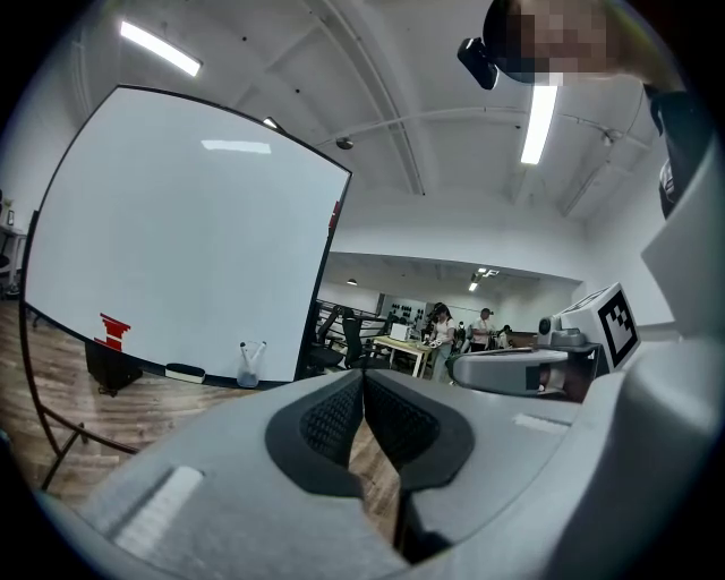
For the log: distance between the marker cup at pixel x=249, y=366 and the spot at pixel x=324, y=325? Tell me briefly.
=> Approximately 2.29 m.
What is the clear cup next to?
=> The eraser on the whiteboard's ledge
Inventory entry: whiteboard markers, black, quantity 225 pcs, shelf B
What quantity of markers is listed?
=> 225 pcs
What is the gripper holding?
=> Nothing
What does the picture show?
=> A fisheye view over a gripper's jaws shows a blank whiteboard on a stand in a large room, with people and desks in the background.
